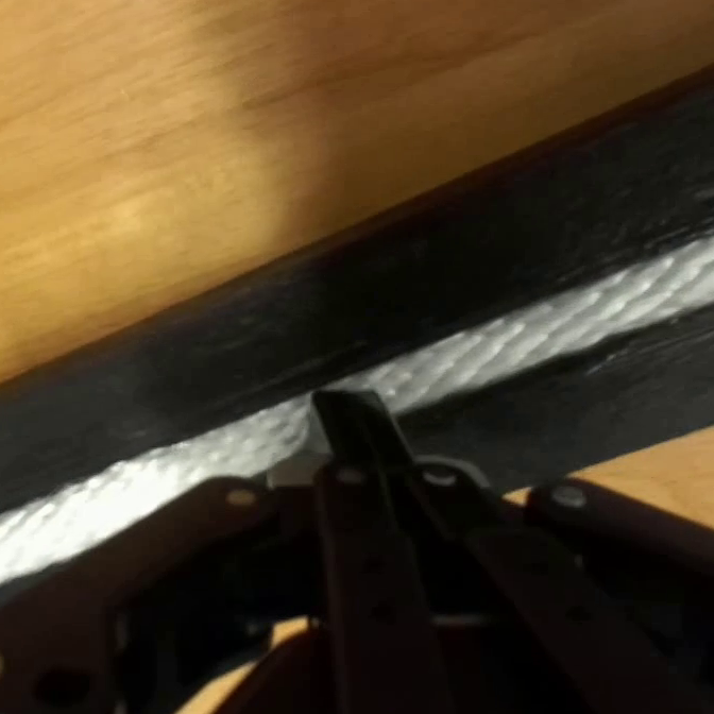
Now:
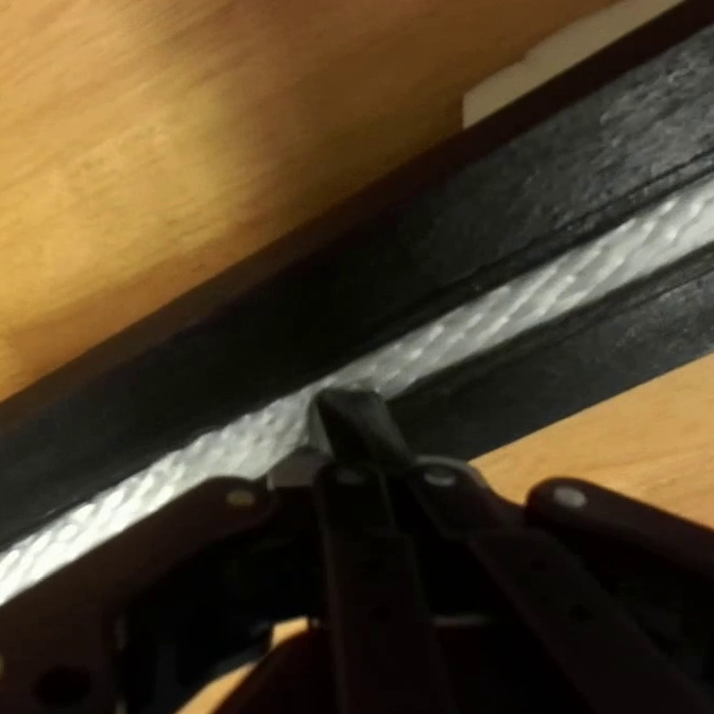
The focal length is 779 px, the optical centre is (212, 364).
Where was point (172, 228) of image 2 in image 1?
[90, 320]
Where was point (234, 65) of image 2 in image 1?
[154, 186]
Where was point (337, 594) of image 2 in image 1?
on the gripper
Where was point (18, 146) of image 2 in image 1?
out of view
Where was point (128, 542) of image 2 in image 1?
on the gripper
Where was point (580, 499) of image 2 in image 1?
on the gripper
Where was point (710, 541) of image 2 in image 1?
on the gripper
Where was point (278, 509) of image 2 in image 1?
on the gripper
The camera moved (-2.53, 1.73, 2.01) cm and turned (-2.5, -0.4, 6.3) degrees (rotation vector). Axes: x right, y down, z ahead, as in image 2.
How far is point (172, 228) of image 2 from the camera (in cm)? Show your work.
Same point in image 1: (90, 320)
Lens distortion: small
With the camera's turn undone = (90, 320) rotated by (2.5, 0.4, -6.3) degrees = (89, 299)
Parallax in x = 89 − 172 = -83 px
Pixels from centre = 89 − 212 = -123 px
Depth = (focal length × move right − pixels from centre × move ahead) / parallax = (779 × (-2.53) − (-123) × 2.01) / (-83) = (-1970.87 − (-247.23)) / (-83) = -1723.64 / (-83) = 20.8 cm
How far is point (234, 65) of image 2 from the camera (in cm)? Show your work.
Same point in image 1: (154, 186)
Lens distortion: small
With the camera's turn undone = (154, 186) rotated by (2.5, 0.4, -6.3) degrees = (138, 157)
Parallax in x = 138 − 234 = -96 px
Pixels from centre = 138 − 212 = -74 px
Depth = (focal length × move right − pixels from centre × move ahead) / parallax = (779 × (-2.53) − (-74) × 2.01) / (-96) = (-1970.87 − (-148.74)) / (-96) = -1822.13 / (-96) = 19.0 cm
